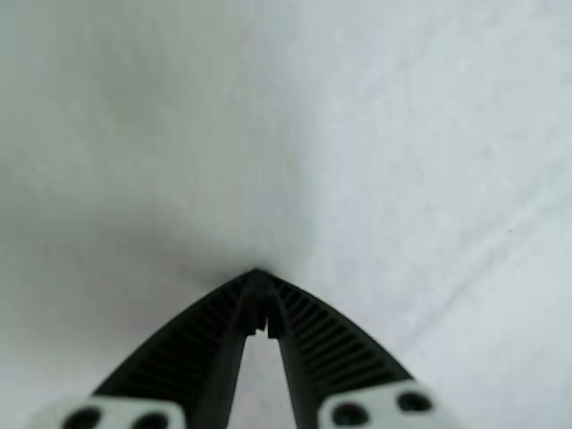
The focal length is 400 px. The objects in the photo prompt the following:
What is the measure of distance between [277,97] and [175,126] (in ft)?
0.10

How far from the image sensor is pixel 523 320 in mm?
172

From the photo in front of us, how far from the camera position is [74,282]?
141 mm

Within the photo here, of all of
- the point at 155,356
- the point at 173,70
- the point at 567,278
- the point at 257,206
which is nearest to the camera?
the point at 155,356

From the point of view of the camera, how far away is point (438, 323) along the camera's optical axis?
0.17 m

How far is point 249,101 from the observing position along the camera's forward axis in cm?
12.0

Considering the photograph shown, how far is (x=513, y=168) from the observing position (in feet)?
0.46

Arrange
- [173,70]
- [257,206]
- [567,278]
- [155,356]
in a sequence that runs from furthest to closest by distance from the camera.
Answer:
[567,278] > [257,206] > [173,70] > [155,356]

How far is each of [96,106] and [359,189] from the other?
0.09 meters

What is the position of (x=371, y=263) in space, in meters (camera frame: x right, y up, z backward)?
(0.032, -0.019, -0.152)

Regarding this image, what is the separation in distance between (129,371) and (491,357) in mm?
161

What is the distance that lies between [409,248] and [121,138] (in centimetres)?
10.6

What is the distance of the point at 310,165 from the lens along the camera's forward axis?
132 millimetres

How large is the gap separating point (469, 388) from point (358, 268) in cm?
9.1

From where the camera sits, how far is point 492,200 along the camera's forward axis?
5.67 inches

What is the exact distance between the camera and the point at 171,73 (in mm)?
115

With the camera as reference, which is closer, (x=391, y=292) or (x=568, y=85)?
(x=568, y=85)

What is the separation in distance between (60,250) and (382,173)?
0.11m

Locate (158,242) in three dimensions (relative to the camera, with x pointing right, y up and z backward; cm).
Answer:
(-4.3, -1.0, -13.8)

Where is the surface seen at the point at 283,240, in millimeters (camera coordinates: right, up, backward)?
(-1, -10, -143)

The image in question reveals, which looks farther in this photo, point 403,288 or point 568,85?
point 403,288

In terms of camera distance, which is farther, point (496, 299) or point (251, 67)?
point (496, 299)

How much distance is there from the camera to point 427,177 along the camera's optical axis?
0.455 feet
